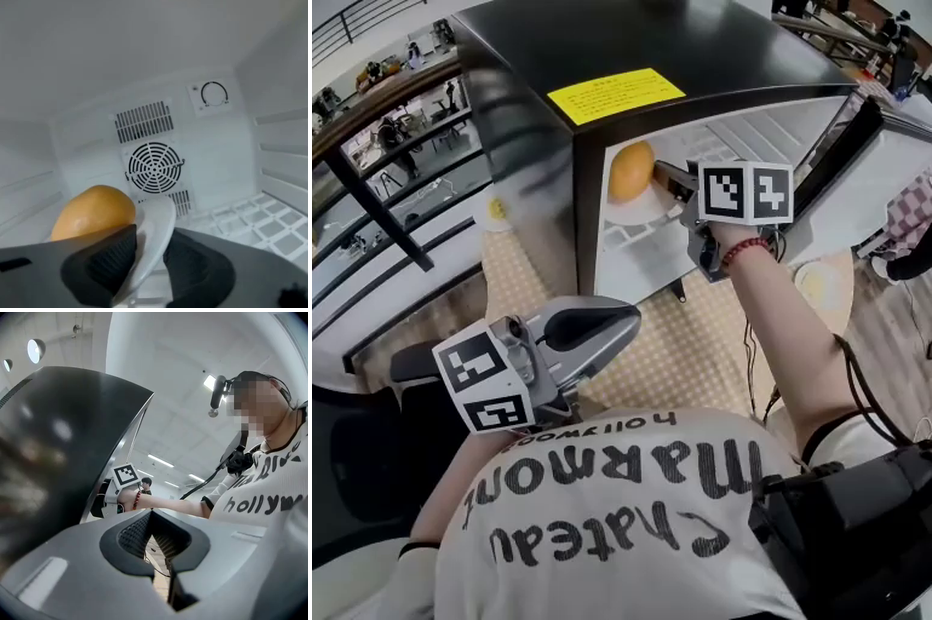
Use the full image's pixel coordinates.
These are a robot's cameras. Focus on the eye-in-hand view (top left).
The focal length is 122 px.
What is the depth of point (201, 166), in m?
0.183
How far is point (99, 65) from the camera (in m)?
0.104
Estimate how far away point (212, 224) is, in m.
0.152
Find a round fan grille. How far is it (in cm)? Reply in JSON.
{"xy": [154, 166], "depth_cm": 18.5}
